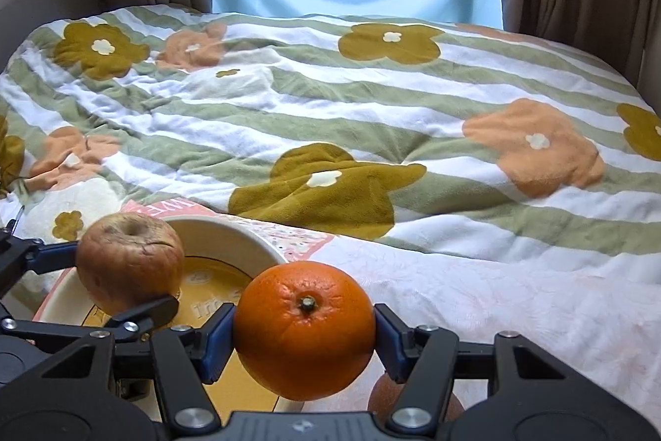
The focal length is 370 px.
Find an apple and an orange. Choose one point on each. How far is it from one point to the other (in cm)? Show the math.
Apple: at (129, 257), depth ≈ 19.3 cm
Orange: at (303, 320), depth ≈ 11.3 cm
Offset across the image ≈ 9.8 cm
Depth offset = 19.3 − 11.3 = 8.0 cm
Straight-line distance = √(offset across the image² + depth offset²) = √(9.8² + 8.0²) = 12.7 cm
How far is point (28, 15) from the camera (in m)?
0.895
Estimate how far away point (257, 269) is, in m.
0.239
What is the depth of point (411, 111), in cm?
66.5
